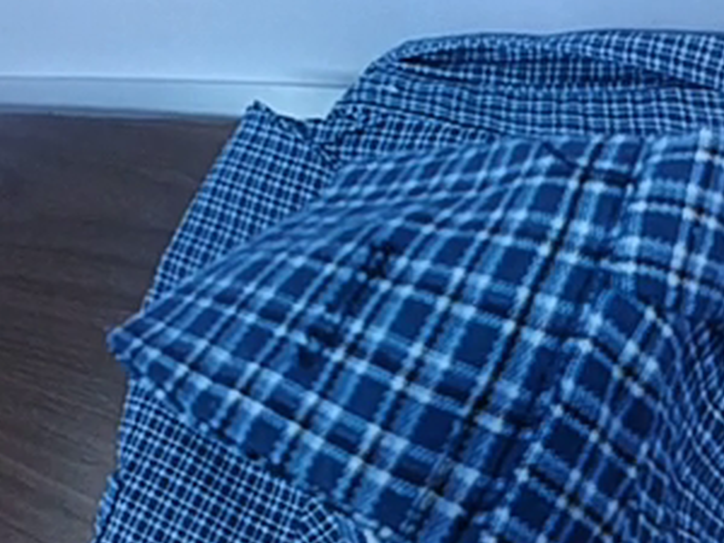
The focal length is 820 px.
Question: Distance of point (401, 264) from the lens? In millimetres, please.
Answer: The distance between the lens and point (401, 264) is 106 millimetres.

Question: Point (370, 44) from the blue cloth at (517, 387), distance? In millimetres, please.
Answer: The straight-line distance between point (370, 44) and the blue cloth at (517, 387) is 296 millimetres.

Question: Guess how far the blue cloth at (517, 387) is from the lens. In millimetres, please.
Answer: The picture puts the blue cloth at (517, 387) at a depth of 94 millimetres.

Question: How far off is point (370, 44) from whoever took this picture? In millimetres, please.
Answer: In this image, the depth of point (370, 44) is roughly 365 millimetres.

